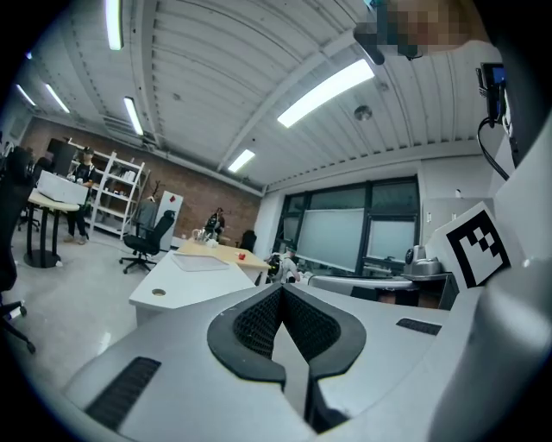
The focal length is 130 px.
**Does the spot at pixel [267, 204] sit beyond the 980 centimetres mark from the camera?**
No.

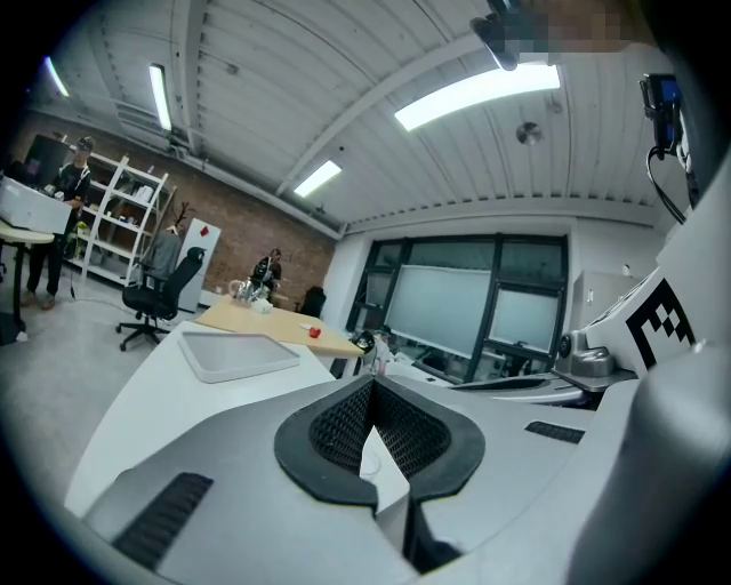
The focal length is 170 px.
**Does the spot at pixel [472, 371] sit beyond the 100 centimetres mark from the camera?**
Yes.

